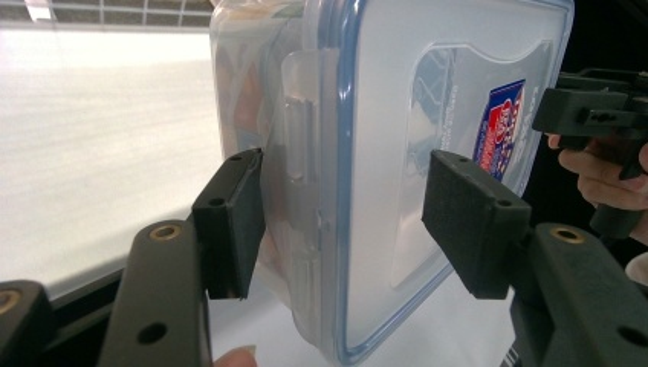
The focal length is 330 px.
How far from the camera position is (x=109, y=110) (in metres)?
0.385

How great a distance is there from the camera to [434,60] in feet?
0.368

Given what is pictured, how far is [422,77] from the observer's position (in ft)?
0.356

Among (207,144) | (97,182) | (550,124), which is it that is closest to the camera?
(550,124)

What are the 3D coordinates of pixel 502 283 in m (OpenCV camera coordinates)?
(0.045, 0.025, 0.083)

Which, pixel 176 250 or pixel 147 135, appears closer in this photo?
pixel 176 250

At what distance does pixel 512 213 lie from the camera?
76 mm

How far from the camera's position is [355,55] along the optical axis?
82mm

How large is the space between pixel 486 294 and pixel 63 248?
0.352m

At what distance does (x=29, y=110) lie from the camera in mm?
343

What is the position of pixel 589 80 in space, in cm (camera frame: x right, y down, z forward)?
(18.2, -7.1, 22.6)

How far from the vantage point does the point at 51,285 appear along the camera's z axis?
281 millimetres

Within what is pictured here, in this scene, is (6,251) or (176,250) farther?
(6,251)

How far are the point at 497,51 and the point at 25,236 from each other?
0.388m

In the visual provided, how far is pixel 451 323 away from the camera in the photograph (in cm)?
48.4

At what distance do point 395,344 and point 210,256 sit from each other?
0.409 meters

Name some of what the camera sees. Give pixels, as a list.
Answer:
- side clasp (301, 138)

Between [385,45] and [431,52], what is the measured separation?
0.026m
